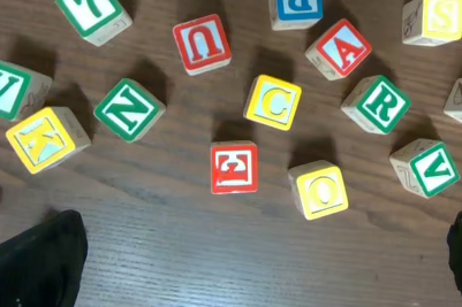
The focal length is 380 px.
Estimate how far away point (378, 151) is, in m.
0.281
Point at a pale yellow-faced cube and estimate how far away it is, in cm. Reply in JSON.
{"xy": [431, 13], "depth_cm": 25.7}
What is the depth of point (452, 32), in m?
0.259
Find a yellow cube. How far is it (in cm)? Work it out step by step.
Position in the image: (273, 100)
Opposite edges: (248, 94), (295, 109)
Apparent span = sqrt((295 - 248)^2 + (109 - 94)^2) = 49 px
Actual span ≈ 3.1 cm
Depth = focal length * actual span / apparent span = 380 * 3.1 / 49 = 24.0 cm
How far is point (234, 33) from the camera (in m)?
0.268
